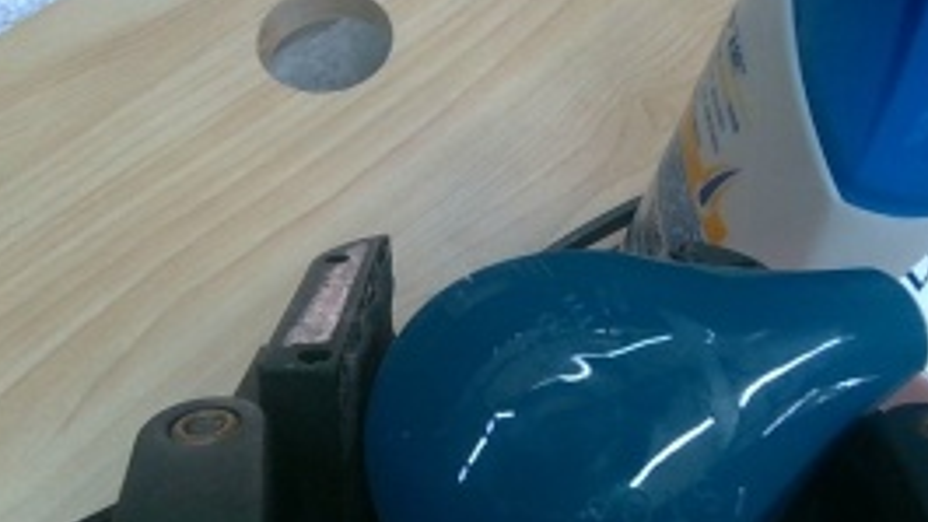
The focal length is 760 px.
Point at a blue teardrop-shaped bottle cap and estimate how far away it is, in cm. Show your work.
Position in the image: (618, 394)
Edge pixels: (365, 453), (821, 453)
Apparent size = 821 - 365 = 456 px
Real size ≈ 4.6 cm
Distance from the camera = focal length * real size / apparent size = 760 * 4.6 / 456 = 7.7 cm
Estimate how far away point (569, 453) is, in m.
0.073
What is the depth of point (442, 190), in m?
0.255
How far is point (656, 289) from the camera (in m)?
0.081
